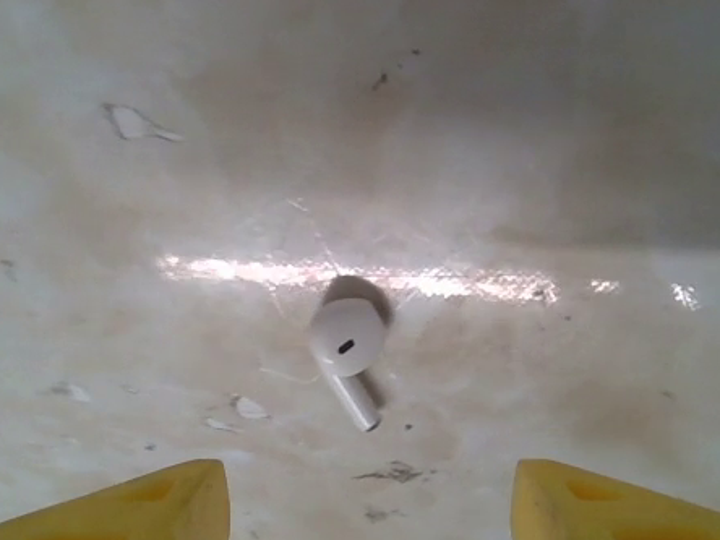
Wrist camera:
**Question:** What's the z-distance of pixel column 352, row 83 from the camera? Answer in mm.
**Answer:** It's about 115 mm away.

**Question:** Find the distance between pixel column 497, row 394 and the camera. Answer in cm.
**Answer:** Around 14.1 cm.

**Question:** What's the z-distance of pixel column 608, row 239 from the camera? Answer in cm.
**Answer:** Roughly 11.9 cm from the viewpoint.

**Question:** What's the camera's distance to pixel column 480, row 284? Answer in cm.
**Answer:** Pixel column 480, row 284 sits about 12.9 cm away.

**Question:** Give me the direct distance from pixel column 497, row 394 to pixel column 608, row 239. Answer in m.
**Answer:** Just about 0.043 m.

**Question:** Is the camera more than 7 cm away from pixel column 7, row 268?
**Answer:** yep

